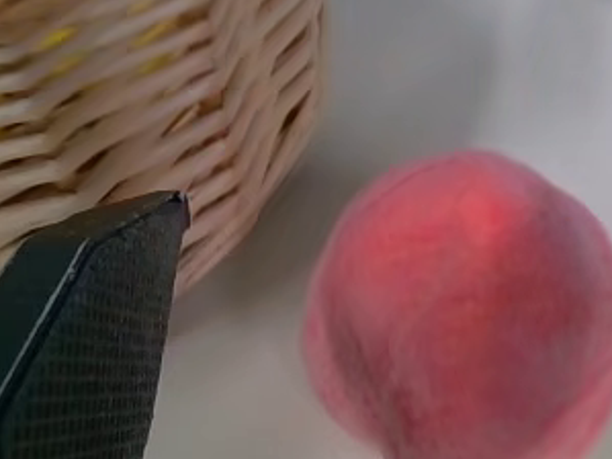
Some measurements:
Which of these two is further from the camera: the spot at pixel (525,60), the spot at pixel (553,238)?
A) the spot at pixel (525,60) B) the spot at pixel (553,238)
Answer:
A
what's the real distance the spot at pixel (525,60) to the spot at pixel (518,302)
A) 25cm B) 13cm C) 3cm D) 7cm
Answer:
B
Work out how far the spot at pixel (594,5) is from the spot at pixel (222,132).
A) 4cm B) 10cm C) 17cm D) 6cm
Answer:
C
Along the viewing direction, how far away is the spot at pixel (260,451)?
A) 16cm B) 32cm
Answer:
A
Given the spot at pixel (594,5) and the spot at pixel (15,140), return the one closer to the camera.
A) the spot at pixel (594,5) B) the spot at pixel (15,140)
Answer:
B
